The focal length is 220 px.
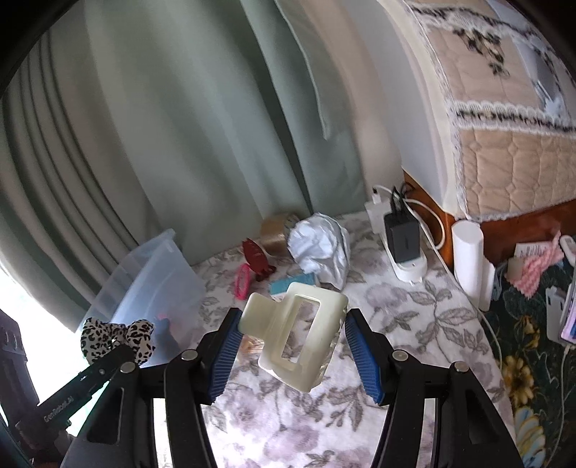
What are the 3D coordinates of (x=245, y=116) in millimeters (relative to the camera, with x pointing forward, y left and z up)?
(325, 80, 234)

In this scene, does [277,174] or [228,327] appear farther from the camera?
[277,174]

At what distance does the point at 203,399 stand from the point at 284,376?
5.5cm

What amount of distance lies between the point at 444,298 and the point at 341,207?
0.996ft

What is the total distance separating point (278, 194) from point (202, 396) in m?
0.416

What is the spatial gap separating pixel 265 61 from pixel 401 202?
1.055 ft

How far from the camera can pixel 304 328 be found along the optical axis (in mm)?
311

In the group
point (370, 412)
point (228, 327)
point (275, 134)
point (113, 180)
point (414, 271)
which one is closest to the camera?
point (228, 327)

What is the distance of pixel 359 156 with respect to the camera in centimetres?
41.9

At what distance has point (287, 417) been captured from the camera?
8.40 inches

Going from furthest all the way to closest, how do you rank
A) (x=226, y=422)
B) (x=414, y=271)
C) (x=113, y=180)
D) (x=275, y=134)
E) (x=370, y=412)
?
(x=113, y=180)
(x=275, y=134)
(x=414, y=271)
(x=226, y=422)
(x=370, y=412)

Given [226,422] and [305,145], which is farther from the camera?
[305,145]

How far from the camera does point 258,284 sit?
0.431m

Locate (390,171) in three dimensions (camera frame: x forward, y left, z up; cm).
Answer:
(42.7, -21.2, 17.6)

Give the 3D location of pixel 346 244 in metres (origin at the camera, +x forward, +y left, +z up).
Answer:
(0.328, -0.081, 0.011)

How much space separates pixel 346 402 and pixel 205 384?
209 millimetres

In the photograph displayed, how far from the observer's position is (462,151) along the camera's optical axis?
19.4 centimetres

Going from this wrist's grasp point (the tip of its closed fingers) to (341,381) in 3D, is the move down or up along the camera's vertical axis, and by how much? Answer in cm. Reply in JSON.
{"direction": "down", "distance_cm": 11.7}

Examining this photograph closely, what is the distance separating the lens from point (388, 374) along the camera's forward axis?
0.218ft

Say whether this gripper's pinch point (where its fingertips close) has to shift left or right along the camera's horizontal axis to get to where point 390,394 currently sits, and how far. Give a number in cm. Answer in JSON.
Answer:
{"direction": "right", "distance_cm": 3.3}

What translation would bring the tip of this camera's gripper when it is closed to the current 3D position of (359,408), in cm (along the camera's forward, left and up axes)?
(6.4, -7.3, -13.5)

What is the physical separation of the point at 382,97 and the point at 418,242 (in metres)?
0.287

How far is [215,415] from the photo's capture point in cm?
23.8

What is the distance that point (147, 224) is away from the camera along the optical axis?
50.1cm

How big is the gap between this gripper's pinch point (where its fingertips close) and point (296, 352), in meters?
0.185

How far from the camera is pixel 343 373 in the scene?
0.771 feet

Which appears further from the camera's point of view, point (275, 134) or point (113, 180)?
point (113, 180)
